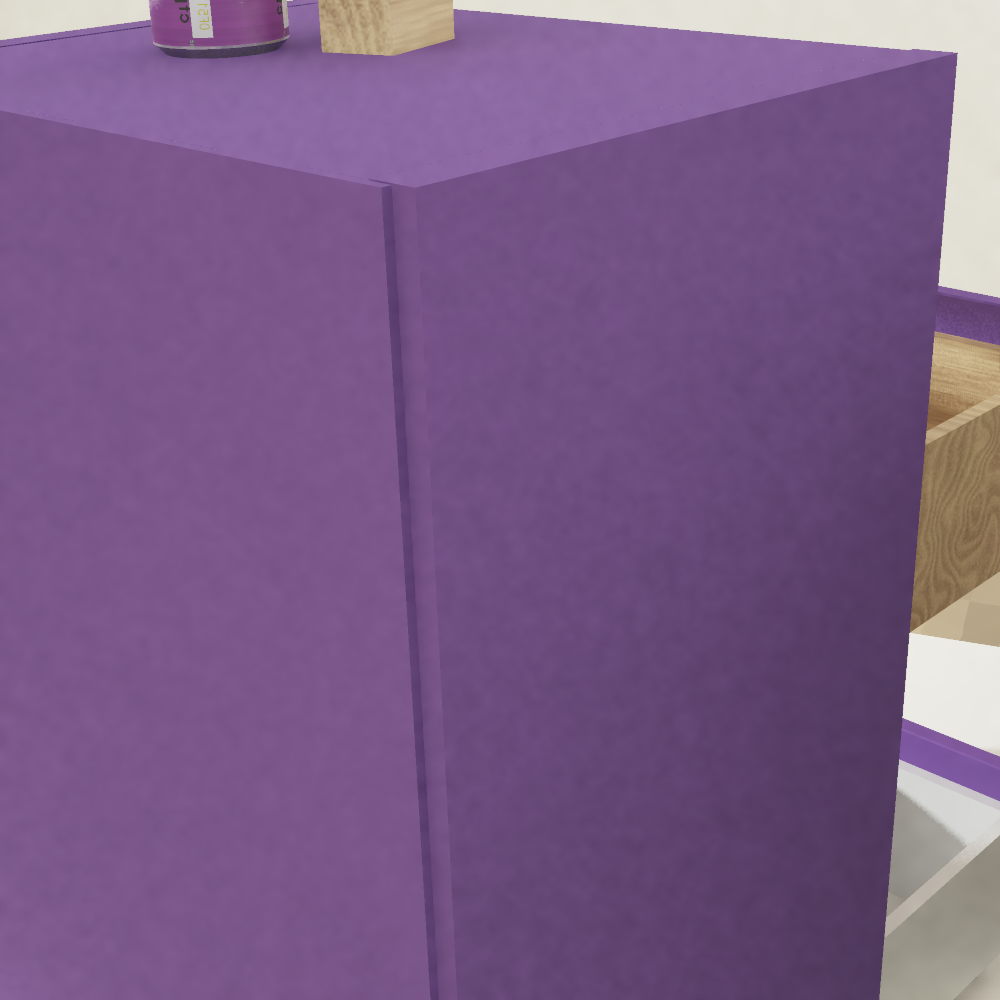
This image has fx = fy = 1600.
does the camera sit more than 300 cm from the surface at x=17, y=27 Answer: Yes
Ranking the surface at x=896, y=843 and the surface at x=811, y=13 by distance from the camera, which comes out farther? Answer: The surface at x=811, y=13 is deeper.
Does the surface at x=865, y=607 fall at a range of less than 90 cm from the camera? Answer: Yes
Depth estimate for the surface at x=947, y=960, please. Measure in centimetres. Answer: It's about 86.1 cm away.
